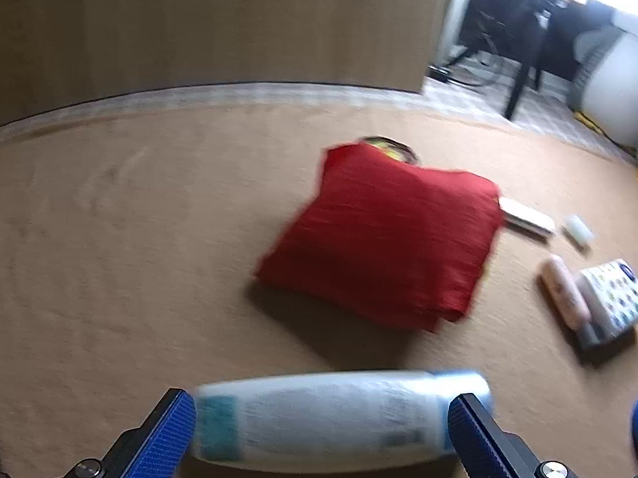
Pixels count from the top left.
To reach the red bag at pixel [394, 243], which vertical direction in the picture must the white bottle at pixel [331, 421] travel?
up
Is the width of the red bag at pixel [394, 243] smaller than 20 centimeters? Answer yes or no.
yes
